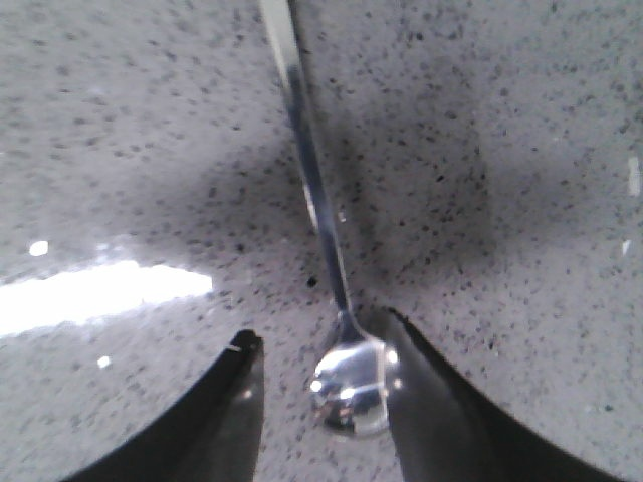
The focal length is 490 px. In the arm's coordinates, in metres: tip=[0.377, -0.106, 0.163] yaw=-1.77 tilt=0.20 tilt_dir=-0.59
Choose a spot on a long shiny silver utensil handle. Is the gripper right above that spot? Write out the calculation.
Long shiny silver utensil handle: at (325, 213)
Spot straight below the gripper: (317, 293)
Error right in the image ≈ 0.004 m
Error up in the image ≈ 0.027 m
Image right, in the arm's axes = (cos(yaw), sin(yaw)) = (cos(-1.77), sin(-1.77)) = (-0.198, -0.980)
Image up, in the arm's axes = (-sin(yaw), cos(yaw)) = (0.980, -0.198)
Move = error right × image right + error up × image up = 0.004 × (-0.198, -0.980) + 0.027 × (0.980, -0.198) = (0.026, -0.009) m
Target = tip + move = (0.377, -0.106) + (0.026, -0.009) = (0.403, -0.115) m
Length of the move = √(0.026² + (-0.009)²) = 0.028 m
Lined up (within 0.02 m)? 0.028 ≥ 0.02, so no
